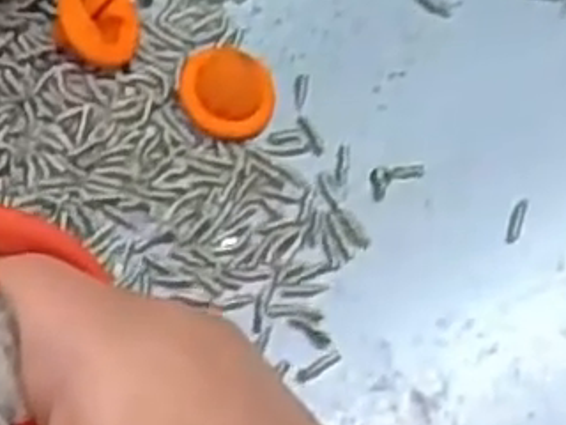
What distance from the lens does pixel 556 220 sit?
0.237 m

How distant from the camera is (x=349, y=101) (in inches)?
9.61

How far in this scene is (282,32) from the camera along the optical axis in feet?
0.816

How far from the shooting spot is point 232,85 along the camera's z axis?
0.234 m

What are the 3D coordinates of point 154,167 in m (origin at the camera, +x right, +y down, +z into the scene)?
(-0.026, -0.009, 0.237)

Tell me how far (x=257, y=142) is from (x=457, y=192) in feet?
0.136

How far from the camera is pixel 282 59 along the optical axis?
0.809 ft

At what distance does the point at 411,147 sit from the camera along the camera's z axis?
241 mm

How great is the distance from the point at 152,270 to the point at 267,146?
35mm

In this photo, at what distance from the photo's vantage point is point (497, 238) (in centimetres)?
23.5

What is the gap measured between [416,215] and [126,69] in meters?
0.067

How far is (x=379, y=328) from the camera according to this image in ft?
0.749

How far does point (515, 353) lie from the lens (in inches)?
8.97

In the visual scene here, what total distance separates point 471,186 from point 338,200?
0.027 m

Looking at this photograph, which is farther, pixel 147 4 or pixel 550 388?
pixel 147 4

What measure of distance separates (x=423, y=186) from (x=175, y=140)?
0.168 ft

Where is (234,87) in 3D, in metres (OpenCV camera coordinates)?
(-0.010, -0.025, 0.235)

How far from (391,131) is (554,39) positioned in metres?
0.040

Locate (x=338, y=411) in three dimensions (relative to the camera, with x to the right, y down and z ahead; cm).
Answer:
(1.0, 3.8, 22.3)
